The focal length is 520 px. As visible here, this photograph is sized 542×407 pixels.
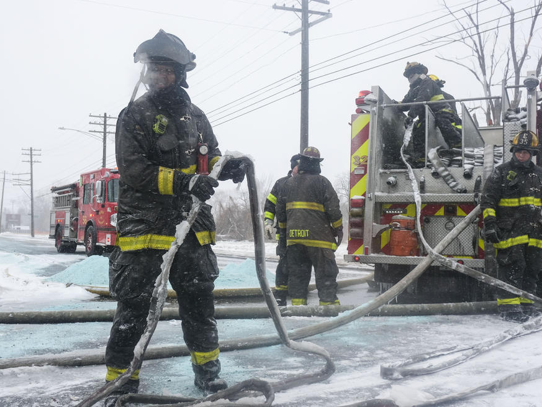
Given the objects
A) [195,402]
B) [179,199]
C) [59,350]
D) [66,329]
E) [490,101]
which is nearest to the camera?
[195,402]

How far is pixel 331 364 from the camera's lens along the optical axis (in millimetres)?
2779

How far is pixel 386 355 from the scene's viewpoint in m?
3.36

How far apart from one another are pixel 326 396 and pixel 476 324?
2.44 meters

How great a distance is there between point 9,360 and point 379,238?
12.2 ft

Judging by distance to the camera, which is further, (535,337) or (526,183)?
(526,183)

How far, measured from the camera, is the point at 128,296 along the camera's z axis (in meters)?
2.41

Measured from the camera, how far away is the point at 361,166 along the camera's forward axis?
5.63 meters

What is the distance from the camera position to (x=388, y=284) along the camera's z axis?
5.98 m

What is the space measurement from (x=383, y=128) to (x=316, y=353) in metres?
3.51

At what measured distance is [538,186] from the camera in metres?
4.73

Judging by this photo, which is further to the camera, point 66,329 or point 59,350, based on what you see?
point 66,329

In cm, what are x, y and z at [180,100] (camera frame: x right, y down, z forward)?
(-46, -53, 265)

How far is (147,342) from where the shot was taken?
224 centimetres

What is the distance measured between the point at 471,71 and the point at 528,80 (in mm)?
14805

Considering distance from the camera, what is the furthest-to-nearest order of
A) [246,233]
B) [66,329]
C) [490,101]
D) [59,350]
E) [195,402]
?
[246,233], [490,101], [66,329], [59,350], [195,402]

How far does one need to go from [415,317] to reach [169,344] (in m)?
2.39

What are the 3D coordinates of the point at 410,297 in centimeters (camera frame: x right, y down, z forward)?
(160, 108, 589)

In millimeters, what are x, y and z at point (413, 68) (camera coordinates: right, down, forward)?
(1655, -1575, 6020)

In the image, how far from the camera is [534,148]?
4.73 metres

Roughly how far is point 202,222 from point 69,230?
50.4 feet

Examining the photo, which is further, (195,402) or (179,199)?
(179,199)

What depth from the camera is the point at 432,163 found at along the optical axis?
5.27m
